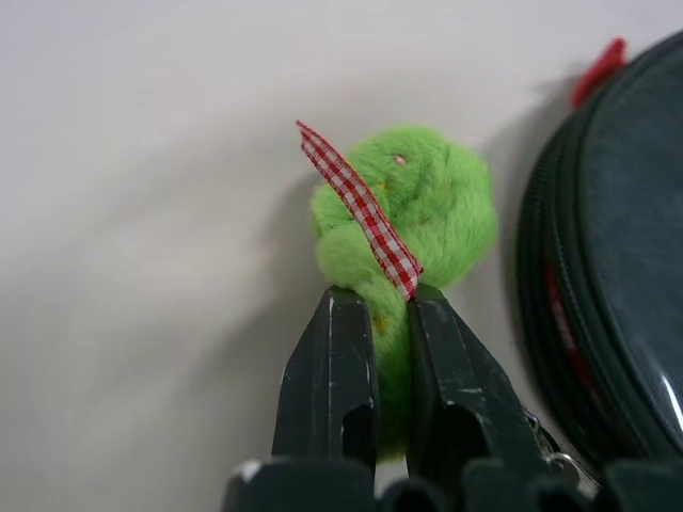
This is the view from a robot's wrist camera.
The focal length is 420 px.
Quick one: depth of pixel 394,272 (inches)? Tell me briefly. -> Pixel 394,272 sits 3.4 in from the camera.
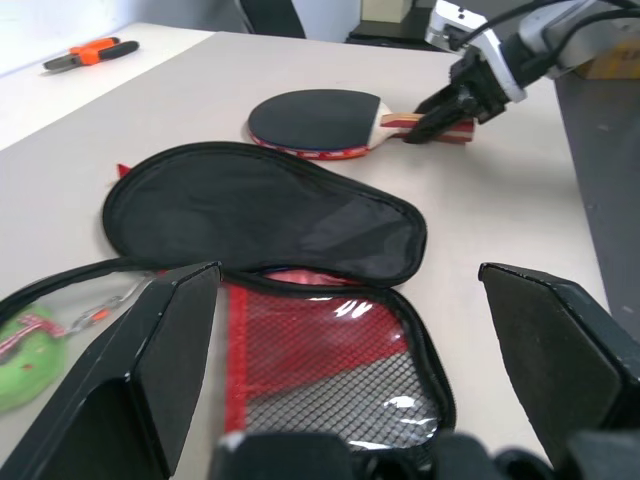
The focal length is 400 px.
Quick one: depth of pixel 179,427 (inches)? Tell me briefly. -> Pixel 179,427 sits 2.9 in from the camera.
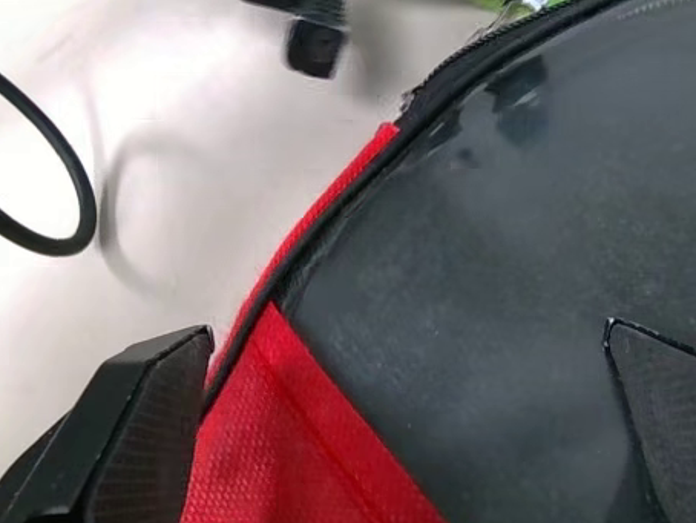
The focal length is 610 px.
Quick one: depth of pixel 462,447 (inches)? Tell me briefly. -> Pixel 462,447 sits 4.2 in from the camera.
